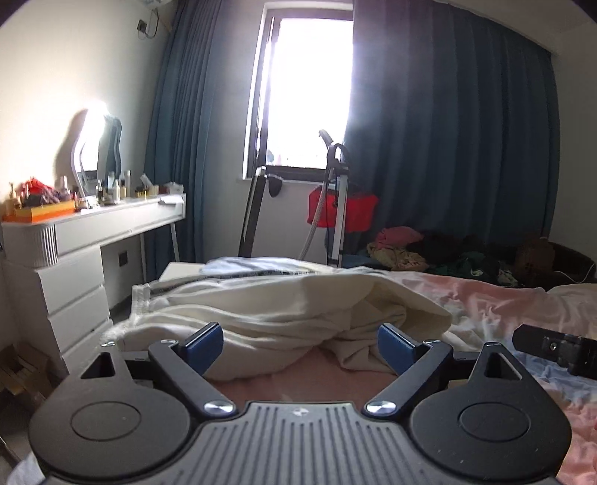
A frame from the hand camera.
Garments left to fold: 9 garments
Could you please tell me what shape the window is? The window is rectangular.
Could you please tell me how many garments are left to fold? There are 9 garments left to fold.
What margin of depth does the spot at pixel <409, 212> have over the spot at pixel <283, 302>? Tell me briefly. It's 4ft deeper.
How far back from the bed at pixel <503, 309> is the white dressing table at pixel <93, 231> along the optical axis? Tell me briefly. Roughly 1ft.
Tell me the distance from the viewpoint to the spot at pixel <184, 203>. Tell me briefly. 6ft.
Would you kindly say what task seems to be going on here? The robot seems to be handling or tidying the fabric items on the bed.
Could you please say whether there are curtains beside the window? Yes, there are.
